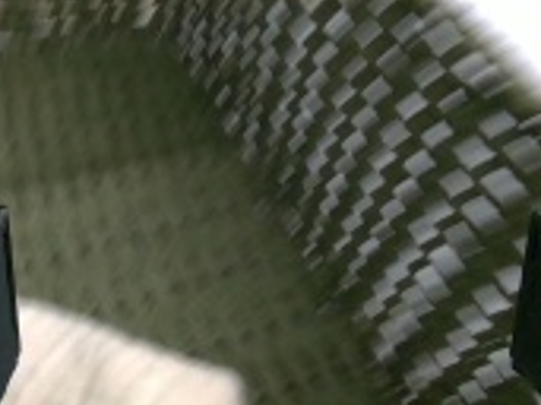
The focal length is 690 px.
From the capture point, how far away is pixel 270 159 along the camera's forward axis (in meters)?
0.263

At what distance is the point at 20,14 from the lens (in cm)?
27.9

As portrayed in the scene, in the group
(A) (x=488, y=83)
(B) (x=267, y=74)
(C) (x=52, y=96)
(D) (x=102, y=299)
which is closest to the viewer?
(A) (x=488, y=83)

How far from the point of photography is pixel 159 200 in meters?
0.256

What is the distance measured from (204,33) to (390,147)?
0.120 m

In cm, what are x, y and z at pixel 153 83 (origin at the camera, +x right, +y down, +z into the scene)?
(-5.1, -5.2, 29.5)

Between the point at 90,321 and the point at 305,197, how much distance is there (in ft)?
0.284

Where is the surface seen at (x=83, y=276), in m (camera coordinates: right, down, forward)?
(-0.064, 0.025, 0.228)

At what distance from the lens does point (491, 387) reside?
186mm

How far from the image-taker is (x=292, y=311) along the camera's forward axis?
9.39 inches

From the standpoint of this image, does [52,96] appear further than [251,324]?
Yes

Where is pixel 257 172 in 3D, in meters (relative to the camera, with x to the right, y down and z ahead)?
(-0.006, -0.012, 0.275)

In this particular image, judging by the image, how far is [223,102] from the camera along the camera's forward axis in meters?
0.287

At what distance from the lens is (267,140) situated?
26.3 cm

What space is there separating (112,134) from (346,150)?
4.05 inches

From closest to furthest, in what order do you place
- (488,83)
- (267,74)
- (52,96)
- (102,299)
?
1. (488,83)
2. (102,299)
3. (267,74)
4. (52,96)

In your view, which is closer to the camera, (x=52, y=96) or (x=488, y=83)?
(x=488, y=83)

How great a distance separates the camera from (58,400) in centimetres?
19.7

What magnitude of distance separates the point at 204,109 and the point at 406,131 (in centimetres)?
12.1

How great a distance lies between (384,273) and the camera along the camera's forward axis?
21.6 centimetres

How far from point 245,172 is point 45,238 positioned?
8.3 cm

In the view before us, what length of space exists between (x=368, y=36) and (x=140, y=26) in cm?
15.0

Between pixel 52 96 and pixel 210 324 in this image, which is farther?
pixel 52 96
